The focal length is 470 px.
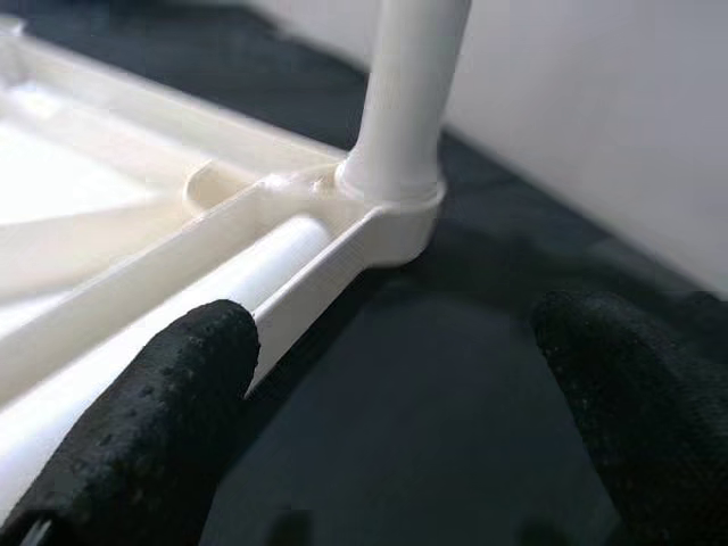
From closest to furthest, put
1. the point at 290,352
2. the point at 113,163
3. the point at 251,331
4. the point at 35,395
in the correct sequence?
the point at 251,331 < the point at 35,395 < the point at 290,352 < the point at 113,163

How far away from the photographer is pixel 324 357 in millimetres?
207

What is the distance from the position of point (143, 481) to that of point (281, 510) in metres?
0.111

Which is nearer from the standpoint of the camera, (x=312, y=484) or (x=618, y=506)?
(x=618, y=506)

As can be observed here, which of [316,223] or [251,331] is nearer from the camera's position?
[251,331]

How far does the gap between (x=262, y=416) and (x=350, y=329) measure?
60 millimetres

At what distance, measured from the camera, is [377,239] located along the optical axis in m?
0.246

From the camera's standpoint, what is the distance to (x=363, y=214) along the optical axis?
0.236 metres

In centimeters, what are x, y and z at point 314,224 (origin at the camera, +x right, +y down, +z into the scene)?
(-2.6, -2.6, 22.8)

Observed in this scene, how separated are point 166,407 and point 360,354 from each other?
150 mm

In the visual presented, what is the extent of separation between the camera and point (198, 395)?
0.071 m

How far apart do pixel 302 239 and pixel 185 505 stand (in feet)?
0.523

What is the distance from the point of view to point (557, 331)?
0.303ft

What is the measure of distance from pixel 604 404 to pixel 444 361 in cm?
13.6

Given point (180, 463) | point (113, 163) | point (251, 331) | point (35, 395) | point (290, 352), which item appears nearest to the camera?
point (180, 463)

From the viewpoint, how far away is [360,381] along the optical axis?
0.199 meters

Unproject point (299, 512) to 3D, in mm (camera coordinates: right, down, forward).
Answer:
(-23, 79, 155)

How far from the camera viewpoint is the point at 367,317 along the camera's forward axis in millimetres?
227

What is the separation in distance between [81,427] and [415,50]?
7.74 inches

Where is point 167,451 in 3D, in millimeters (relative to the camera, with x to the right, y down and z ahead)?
(-27, 23, 62)

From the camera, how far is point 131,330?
15.3 centimetres

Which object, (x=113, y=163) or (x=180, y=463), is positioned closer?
(x=180, y=463)

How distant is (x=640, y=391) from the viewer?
0.069m
